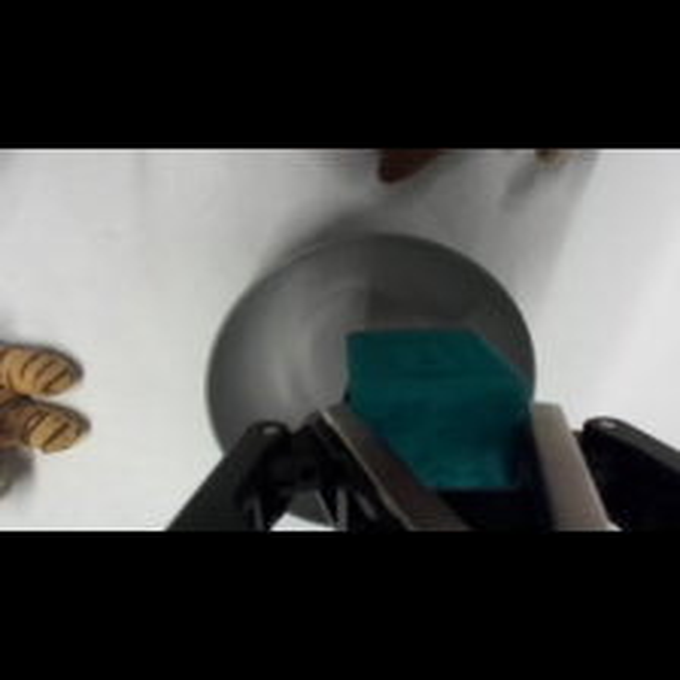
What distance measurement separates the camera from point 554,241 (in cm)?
22.6

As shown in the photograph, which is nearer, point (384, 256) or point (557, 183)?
point (384, 256)

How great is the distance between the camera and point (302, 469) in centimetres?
10.6

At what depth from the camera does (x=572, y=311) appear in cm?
24.1

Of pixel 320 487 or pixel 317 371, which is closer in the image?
pixel 320 487

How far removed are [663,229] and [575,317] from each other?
7.1 centimetres

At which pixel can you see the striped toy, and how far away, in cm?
(44, 429), 23.4 cm

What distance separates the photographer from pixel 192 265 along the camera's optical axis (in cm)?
22.6

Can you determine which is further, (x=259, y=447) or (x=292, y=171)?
(x=292, y=171)

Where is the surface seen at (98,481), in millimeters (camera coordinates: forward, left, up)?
(274, 181, -102)

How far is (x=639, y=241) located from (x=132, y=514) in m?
0.40

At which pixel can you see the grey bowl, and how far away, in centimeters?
(289, 326), 22.6 centimeters

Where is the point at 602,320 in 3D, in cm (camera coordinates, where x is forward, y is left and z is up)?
(24.3, -17.3, 1.6)

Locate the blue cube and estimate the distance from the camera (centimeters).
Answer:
(441, 402), 10.9 centimeters

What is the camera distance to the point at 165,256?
22.4cm

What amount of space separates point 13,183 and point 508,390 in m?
0.28

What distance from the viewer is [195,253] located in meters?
0.22

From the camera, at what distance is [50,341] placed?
0.24m

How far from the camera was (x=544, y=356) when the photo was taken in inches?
9.85

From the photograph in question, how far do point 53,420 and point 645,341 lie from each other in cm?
39.5
